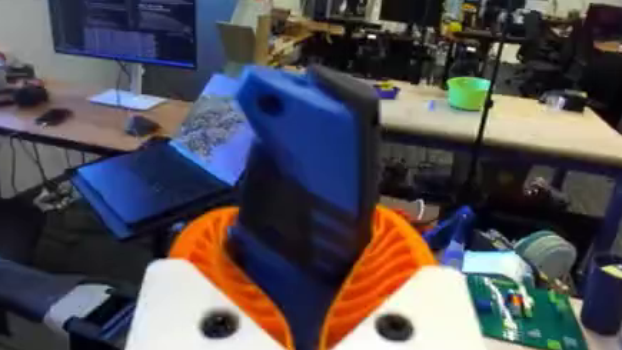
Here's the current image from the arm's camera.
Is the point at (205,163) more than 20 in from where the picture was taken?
Yes
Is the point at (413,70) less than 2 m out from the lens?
No
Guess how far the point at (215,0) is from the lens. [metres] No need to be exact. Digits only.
2.69
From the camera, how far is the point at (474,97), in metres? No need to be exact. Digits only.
2.49
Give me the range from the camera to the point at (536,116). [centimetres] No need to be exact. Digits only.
254
